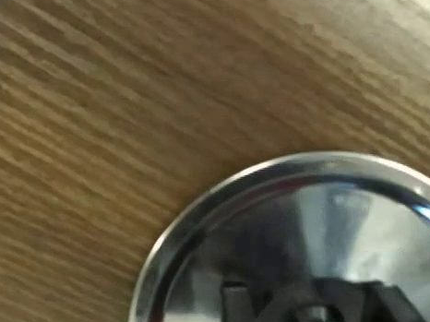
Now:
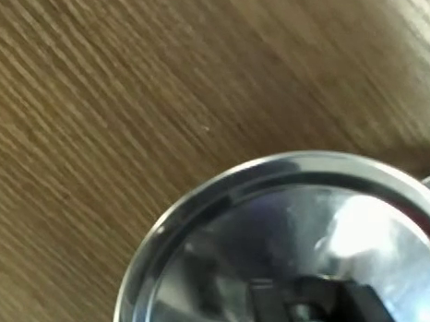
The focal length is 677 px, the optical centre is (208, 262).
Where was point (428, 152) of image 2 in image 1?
out of view
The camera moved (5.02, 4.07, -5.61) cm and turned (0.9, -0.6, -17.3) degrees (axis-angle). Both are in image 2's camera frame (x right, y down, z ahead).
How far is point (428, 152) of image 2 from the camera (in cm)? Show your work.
Same point in image 1: out of view, so can't triangulate
Estimated depth ≈ 22.4 cm
